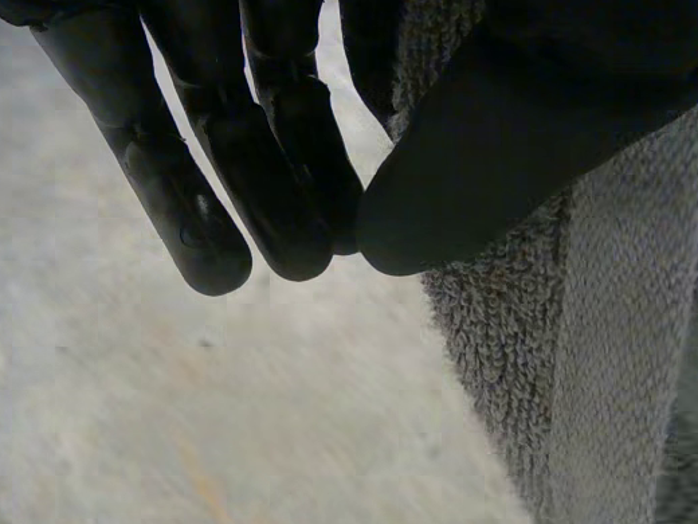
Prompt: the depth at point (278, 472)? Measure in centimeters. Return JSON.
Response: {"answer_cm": 53.4}

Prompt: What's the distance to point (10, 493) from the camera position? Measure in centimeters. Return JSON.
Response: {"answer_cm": 56.0}

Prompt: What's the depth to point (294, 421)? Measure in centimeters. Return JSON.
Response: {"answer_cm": 55.9}

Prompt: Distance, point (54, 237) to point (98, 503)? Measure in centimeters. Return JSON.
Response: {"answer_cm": 37.0}

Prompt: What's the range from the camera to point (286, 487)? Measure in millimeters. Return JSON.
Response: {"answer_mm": 526}

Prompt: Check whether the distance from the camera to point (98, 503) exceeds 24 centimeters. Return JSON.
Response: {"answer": true}

